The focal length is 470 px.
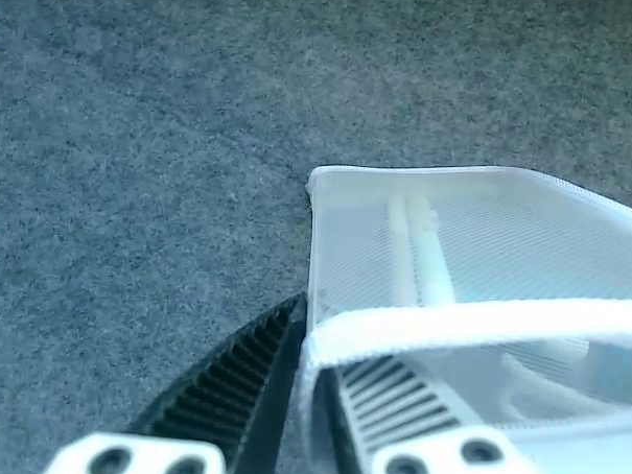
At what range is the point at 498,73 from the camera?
1.009ft

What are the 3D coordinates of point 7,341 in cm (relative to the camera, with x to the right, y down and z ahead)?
(-18.1, 6.2, 28.1)

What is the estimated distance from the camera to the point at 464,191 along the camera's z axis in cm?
28.3

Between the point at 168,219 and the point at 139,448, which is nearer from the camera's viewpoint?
the point at 139,448

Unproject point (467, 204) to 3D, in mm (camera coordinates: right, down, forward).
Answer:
(89, -19, 275)

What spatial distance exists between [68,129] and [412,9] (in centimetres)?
24.4

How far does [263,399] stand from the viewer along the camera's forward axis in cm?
9.6

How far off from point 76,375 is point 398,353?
236mm

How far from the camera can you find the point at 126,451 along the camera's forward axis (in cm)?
7.4

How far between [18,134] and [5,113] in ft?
0.06

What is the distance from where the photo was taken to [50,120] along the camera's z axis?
31.7 centimetres

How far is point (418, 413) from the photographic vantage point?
0.09 meters

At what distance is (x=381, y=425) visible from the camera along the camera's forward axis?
86 mm

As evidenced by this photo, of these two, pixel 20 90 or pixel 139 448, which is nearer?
pixel 139 448

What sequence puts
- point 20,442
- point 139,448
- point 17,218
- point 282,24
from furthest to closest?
point 282,24
point 17,218
point 20,442
point 139,448

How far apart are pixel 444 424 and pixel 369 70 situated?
271 millimetres

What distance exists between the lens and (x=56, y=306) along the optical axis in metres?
0.28

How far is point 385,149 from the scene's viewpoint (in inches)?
11.74

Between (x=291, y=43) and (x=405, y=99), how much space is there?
87mm

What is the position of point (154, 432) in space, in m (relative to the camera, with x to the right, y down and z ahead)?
(-0.028, 0.034, 0.082)

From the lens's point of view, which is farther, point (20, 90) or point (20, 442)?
point (20, 90)

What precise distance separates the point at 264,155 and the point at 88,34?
15.7cm

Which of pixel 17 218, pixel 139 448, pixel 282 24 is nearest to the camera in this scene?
pixel 139 448
